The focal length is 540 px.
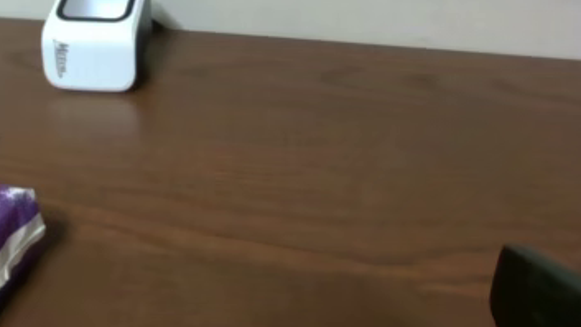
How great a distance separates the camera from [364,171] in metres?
0.41

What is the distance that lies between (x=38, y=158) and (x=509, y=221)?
1.106 ft

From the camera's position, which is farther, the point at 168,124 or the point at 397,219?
the point at 168,124

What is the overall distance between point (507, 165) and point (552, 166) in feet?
0.11

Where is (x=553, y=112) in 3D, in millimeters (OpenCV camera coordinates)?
(227, -46, 501)

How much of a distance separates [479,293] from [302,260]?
3.93 inches

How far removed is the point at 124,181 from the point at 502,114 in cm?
32.9

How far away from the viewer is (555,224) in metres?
0.38

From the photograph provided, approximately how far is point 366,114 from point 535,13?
0.23m

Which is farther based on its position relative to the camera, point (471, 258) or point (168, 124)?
point (168, 124)

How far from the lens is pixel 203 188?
37.8cm

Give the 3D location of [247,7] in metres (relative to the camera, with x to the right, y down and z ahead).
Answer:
(-0.048, -0.174, 0.581)

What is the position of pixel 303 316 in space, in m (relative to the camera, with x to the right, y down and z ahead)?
(0.006, 0.082, 0.301)

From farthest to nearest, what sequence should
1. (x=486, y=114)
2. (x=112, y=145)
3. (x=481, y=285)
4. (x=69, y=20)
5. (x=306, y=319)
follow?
(x=486, y=114) → (x=69, y=20) → (x=112, y=145) → (x=481, y=285) → (x=306, y=319)

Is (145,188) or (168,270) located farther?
(145,188)

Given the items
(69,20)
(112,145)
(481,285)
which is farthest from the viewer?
(69,20)

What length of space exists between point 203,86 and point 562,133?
30.8cm

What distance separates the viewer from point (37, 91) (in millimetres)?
469

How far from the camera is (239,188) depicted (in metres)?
0.38

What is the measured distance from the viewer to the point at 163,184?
1.240 feet

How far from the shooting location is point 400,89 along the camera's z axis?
518 millimetres

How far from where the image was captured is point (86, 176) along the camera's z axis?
1.237ft

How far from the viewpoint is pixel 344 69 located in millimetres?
544
